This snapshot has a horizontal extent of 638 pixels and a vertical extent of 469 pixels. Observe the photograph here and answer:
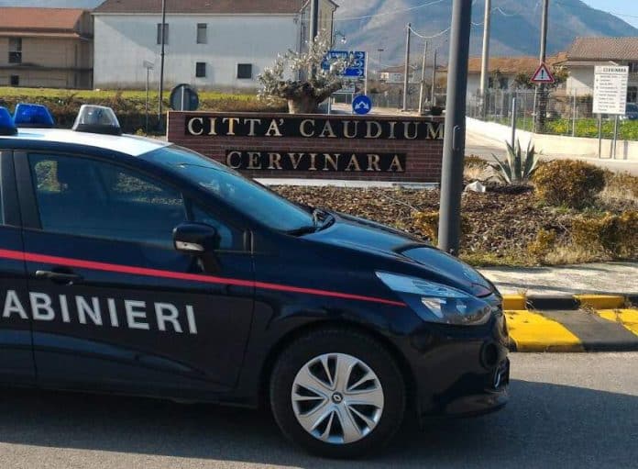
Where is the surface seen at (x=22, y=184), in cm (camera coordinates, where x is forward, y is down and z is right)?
(529, -27, -162)

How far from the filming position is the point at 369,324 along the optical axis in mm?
4914

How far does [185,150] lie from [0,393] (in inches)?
75.6

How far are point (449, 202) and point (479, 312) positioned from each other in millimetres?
4121

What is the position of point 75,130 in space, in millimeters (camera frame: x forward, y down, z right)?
(6184, -664, -1559)

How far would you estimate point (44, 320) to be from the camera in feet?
16.8

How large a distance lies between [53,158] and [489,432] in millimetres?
2935

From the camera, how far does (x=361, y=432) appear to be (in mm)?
5000

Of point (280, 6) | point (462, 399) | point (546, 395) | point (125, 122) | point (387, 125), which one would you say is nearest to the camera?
point (462, 399)

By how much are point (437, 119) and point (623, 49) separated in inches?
2705

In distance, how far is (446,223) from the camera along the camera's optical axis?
9.20 m

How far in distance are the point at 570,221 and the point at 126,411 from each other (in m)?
7.93

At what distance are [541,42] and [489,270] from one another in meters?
33.0

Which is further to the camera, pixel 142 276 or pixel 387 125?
pixel 387 125

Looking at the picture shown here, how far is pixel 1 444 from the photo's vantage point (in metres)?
5.21

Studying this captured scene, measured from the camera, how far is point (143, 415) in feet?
18.9

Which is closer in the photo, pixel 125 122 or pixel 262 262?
pixel 262 262

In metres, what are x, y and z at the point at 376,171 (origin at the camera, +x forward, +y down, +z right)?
(15.55, -1.02, 0.92)

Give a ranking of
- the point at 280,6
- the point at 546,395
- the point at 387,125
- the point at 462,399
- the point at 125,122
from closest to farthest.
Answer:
the point at 462,399 → the point at 546,395 → the point at 387,125 → the point at 125,122 → the point at 280,6

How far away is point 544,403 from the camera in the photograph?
6.20 meters

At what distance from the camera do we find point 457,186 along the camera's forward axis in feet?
30.0

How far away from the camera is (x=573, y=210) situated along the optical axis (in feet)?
44.9
